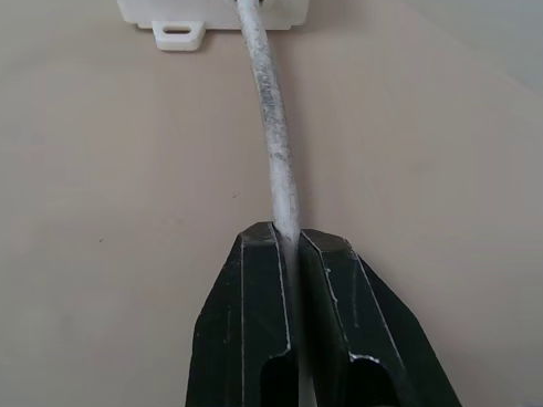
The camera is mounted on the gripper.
Q1. Estimate how far from the lens the point at x=321, y=393 is. Tell me briefly.
A1. From where the picture was taken, the point at x=321, y=393 is about 2.7 in away.

Q2. Based on this photo, what's the distance between the point at x=261, y=330 and the point at x=321, y=393? Tell me briefly.
A2. Measured in 3D, the distance from the point at x=261, y=330 to the point at x=321, y=393 is 0.7 in.

Q3. Tell me how far into the scene the point at x=231, y=271 sits, measured from the camera. Tell me briefly.
A3. The point at x=231, y=271 has a depth from the camera of 2.9 in.

Q4. How far does the camera sit from the point at x=60, y=225? Tell me briefly.
A4. The depth of the point at x=60, y=225 is 4.1 in.

Q5. Let me know the depth of the point at x=23, y=272. Tell me briefly.
A5. The range from the camera to the point at x=23, y=272 is 3.9 in.

